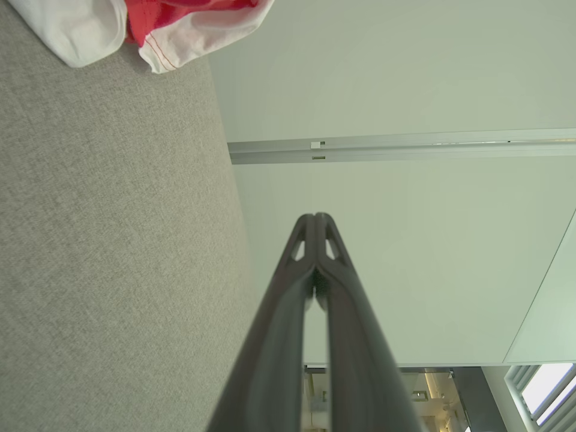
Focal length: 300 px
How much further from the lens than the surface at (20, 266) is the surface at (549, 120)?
48.7 cm
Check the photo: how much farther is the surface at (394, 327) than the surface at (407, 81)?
46.2 cm
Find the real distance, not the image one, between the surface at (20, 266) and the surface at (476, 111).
80.8 cm
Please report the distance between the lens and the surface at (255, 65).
65.5 cm
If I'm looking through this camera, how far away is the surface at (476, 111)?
64.5 cm
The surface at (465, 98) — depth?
63.3 cm
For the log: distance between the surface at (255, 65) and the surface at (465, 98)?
48.8 cm
